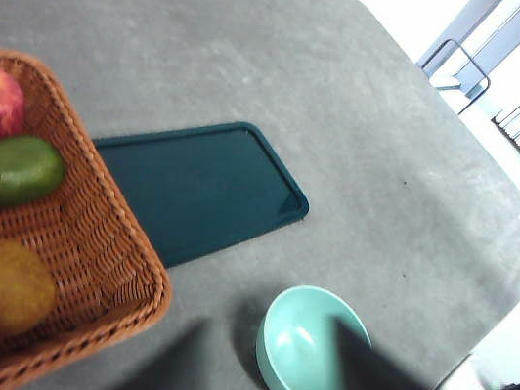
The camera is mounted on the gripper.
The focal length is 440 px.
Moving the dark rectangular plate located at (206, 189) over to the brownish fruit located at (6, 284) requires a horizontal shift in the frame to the left.
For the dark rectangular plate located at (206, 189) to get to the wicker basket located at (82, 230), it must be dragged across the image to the left.
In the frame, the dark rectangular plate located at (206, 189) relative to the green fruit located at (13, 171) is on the right.
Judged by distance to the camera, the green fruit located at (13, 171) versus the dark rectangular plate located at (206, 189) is closer.
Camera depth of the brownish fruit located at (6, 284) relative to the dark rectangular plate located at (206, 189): closer.
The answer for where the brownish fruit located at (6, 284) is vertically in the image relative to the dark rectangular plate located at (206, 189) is down.
